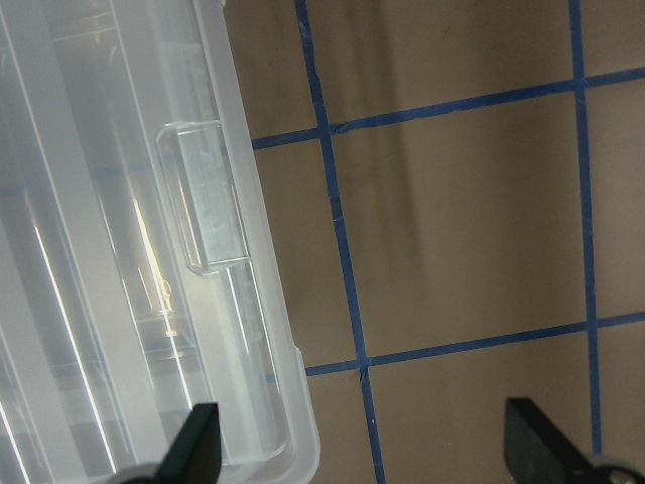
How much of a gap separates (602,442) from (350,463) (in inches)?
10.92

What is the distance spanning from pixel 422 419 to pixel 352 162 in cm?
28.4

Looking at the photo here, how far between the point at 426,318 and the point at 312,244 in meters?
0.139

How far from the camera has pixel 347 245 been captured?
0.460 m

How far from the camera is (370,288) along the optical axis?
0.470 meters

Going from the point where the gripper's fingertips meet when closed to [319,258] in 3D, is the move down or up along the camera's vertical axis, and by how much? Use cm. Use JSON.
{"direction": "up", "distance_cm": 4.1}

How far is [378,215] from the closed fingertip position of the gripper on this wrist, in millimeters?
307

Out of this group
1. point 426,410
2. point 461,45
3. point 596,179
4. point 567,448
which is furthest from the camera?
point 426,410

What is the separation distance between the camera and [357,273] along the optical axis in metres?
0.466

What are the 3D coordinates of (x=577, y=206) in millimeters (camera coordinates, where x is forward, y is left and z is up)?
(451, -244, 35)

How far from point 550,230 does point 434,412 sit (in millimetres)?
224

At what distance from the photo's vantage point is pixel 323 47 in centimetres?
41.9

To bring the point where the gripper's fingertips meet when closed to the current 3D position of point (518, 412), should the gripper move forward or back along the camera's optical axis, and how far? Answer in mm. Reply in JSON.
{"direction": "back", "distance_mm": 25}

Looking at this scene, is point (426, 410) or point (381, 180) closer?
point (381, 180)

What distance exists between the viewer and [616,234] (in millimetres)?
458

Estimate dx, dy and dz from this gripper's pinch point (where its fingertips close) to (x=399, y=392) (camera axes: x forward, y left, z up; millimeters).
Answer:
(336, -68, -102)

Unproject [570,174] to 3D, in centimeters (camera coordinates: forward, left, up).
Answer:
(44.4, -23.4, 6.4)

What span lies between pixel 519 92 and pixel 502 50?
40 mm

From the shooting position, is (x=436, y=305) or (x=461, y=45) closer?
(x=461, y=45)

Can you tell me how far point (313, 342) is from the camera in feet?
1.584

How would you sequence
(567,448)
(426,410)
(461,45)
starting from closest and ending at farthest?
(567,448) < (461,45) < (426,410)

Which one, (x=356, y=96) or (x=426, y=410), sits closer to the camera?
(x=356, y=96)

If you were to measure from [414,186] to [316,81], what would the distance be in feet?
0.435

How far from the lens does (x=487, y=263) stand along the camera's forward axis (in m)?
0.464

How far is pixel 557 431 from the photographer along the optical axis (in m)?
0.123

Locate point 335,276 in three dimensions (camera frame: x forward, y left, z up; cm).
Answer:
(46.7, -1.0, -3.5)

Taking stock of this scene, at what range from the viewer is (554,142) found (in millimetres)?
438
